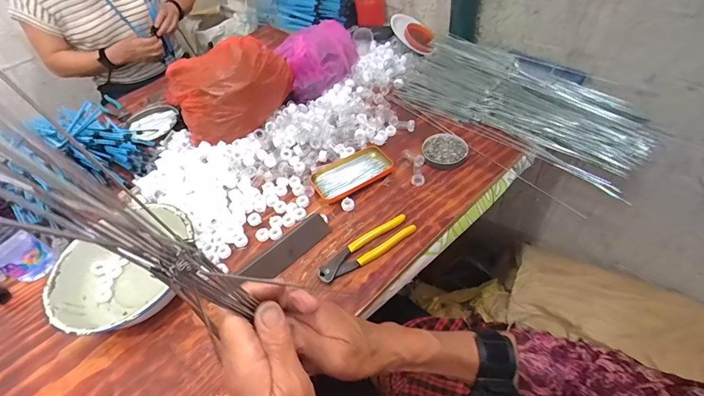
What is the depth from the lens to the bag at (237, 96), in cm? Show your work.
Opposite edges: (181, 114), (290, 65)
Actual size across the line of sight: about 24.0 cm
Size in pixels = sqrt((290 - 181)^2 + (114 - 65)^2) = 120 px
Focal length: about 360 px
Distance = focal length * actual size / size in pixels = 360 * 24.0 / 120 = 72.0 cm
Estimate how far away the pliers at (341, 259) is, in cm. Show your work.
Opposite edges: (321, 281), (412, 224)
Actual size across the line of sight: about 16.7 cm
Size in pixels = sqrt((412 - 321)^2 + (281 - 224)^2) = 107 px
Distance = focal length * actual size / size in pixels = 360 * 16.7 / 107 = 56.2 cm
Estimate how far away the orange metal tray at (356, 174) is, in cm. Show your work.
Opposite edges: (315, 192), (387, 156)
Actual size across the line of sight: about 14.8 cm
Size in pixels = sqrt((387 - 315)^2 + (192 - 156)^2) = 80 px
Distance = focal length * actual size / size in pixels = 360 * 14.8 / 80 = 66.6 cm
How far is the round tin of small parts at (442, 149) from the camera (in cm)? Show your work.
Opposite edges: (421, 150), (469, 150)
Actual size across the line of sight: about 9.0 cm
Size in pixels = 469 - 421 = 48 px
Distance = focal length * actual size / size in pixels = 360 * 9.0 / 48 = 67.5 cm
